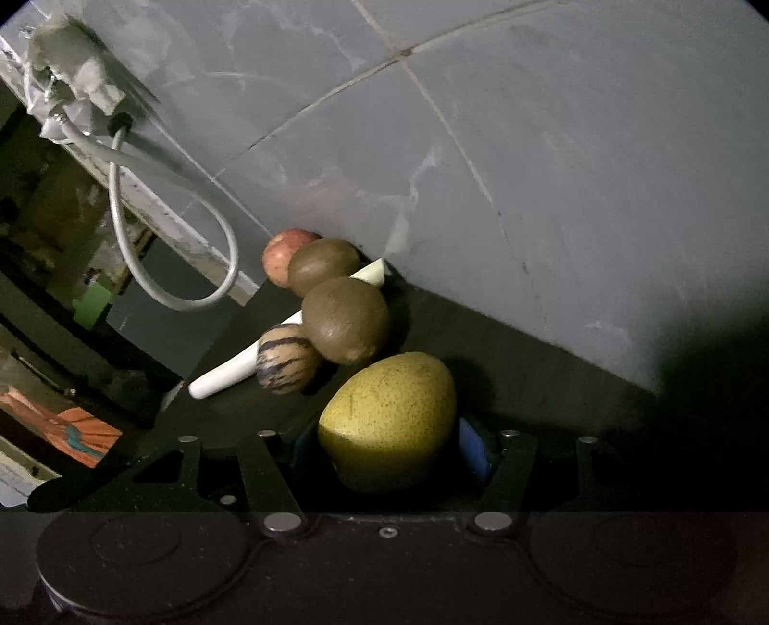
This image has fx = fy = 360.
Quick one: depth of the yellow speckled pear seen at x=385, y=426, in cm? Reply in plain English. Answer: Measured from the camera, the yellow speckled pear seen at x=385, y=426 is 11.7 cm away.
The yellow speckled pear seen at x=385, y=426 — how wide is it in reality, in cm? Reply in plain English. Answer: For the yellow speckled pear seen at x=385, y=426, the width is 5.3 cm.
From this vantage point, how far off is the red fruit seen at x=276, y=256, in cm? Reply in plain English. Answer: Relative to the camera, the red fruit seen at x=276, y=256 sits at a depth of 32.7 cm.
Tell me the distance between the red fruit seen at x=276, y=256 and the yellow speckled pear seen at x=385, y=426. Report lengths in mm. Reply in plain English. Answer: The vector from the red fruit seen at x=276, y=256 to the yellow speckled pear seen at x=385, y=426 has a length of 256 mm.
